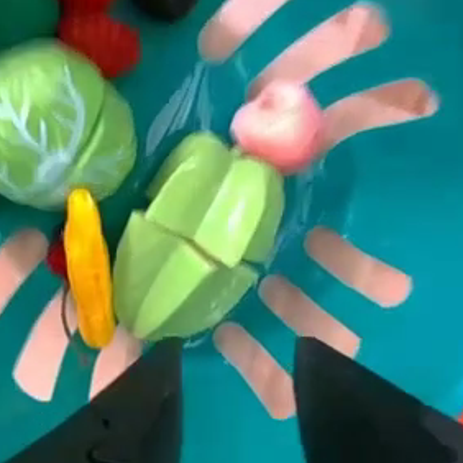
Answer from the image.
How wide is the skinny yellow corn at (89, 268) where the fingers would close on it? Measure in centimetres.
1.3 cm
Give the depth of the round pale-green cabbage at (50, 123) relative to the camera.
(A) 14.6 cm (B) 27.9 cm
(A)
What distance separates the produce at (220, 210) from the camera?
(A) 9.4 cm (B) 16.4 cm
(B)
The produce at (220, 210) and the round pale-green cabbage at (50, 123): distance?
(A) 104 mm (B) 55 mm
(B)
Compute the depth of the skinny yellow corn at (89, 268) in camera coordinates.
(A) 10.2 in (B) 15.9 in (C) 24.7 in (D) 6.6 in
(D)
